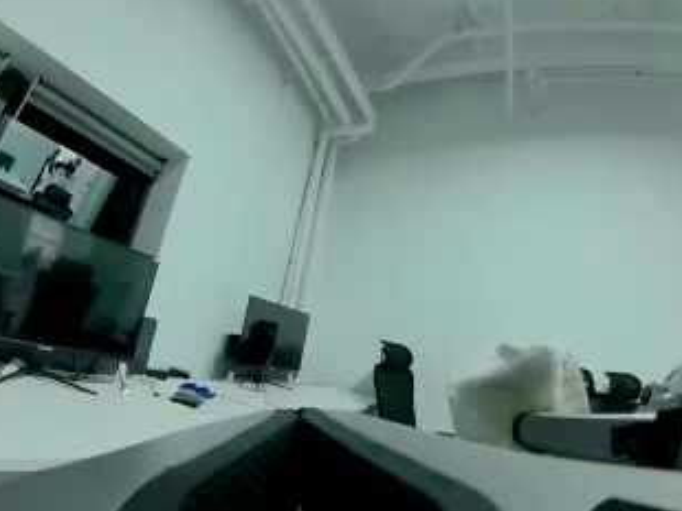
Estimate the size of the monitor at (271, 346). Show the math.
Physical span ≈ 33.1 cm
Endpoints: (266, 367), (281, 308)
Span in the image = √((281 − 266)² + (367 − 308)²) = 61 px
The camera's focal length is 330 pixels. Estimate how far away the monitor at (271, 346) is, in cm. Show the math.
Depth = focal length × physical span / span in the image = 330 × 33.1 / 61 = 179.1 cm
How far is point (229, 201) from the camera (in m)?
1.74
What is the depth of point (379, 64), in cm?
265.3
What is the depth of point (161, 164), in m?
1.53
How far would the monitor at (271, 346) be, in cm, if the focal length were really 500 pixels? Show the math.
Depth = focal length × physical span / span in the image = 500 × 33.1 / 61 = 271.3 cm
